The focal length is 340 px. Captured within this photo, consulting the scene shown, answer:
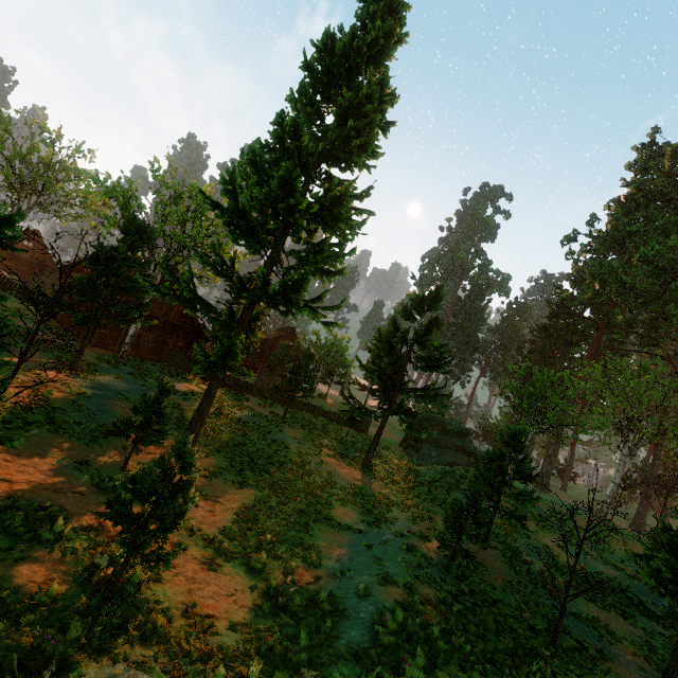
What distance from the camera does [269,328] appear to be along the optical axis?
7319 centimetres

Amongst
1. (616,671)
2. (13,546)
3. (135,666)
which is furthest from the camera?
(616,671)

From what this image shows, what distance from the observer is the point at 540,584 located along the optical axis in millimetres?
14383

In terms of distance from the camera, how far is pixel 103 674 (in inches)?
216

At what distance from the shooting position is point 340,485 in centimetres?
2039

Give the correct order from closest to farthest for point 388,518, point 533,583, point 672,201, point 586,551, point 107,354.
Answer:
point 533,583, point 388,518, point 586,551, point 107,354, point 672,201

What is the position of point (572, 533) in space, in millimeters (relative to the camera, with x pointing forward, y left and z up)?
(23156, -15956, -13279)

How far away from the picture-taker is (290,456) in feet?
70.4

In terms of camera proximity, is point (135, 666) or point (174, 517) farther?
point (174, 517)

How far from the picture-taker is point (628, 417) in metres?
33.0

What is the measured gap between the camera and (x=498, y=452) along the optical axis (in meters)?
16.3

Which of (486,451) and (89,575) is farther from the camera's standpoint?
(486,451)

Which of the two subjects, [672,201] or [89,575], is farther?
[672,201]

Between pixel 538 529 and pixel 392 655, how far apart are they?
17.1 m

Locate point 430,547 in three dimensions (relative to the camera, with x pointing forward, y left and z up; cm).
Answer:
(1480, -400, -909)

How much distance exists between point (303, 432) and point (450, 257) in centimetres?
5467

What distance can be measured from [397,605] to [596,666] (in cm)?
597

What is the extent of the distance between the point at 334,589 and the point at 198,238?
776 inches

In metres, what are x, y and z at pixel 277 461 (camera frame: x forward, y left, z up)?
(19.84, 3.63, -7.16)

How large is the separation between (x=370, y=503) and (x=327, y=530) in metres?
4.63

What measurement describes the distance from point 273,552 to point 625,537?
1056 inches

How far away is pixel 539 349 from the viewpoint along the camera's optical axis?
148ft

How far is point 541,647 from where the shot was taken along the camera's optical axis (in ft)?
31.1
